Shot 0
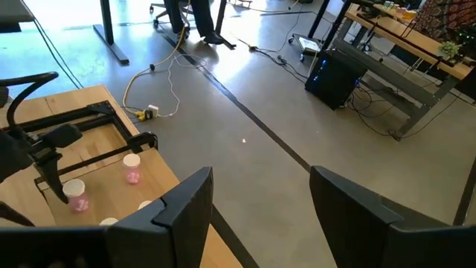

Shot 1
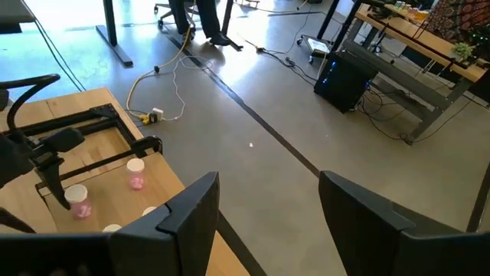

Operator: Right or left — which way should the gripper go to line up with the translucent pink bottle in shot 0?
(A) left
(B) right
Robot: (A) left
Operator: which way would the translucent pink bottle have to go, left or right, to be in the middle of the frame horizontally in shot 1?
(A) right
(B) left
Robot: (A) right
